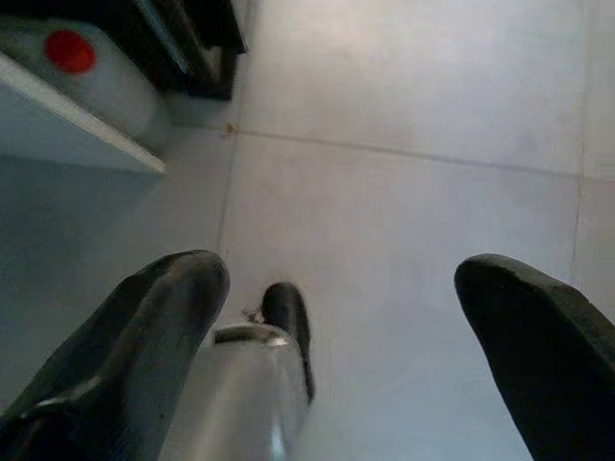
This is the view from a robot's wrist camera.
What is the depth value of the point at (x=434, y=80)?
67.1 cm
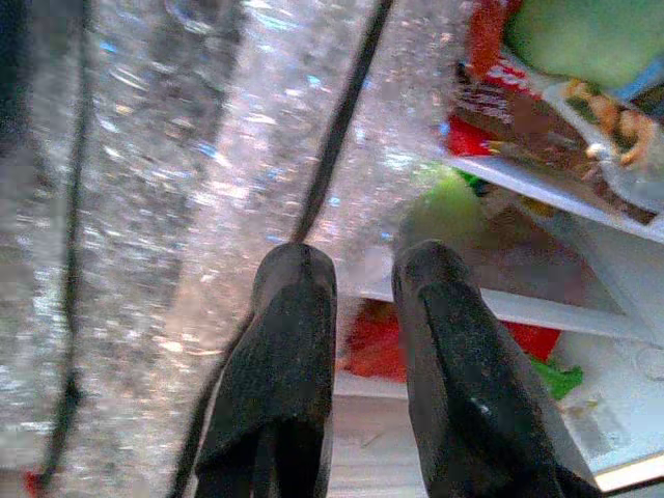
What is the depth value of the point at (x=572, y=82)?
31.5 cm
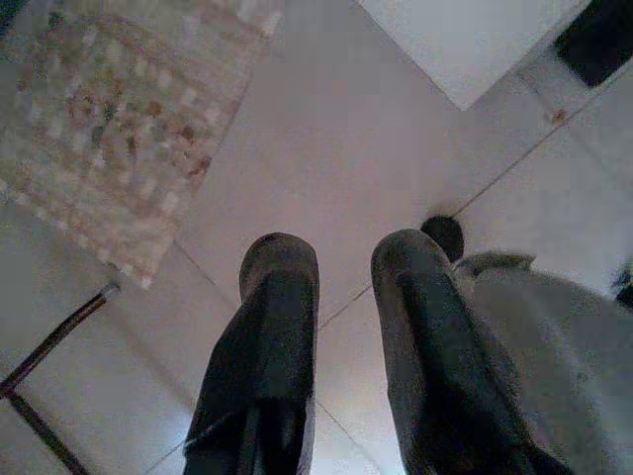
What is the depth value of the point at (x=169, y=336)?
76.0 cm
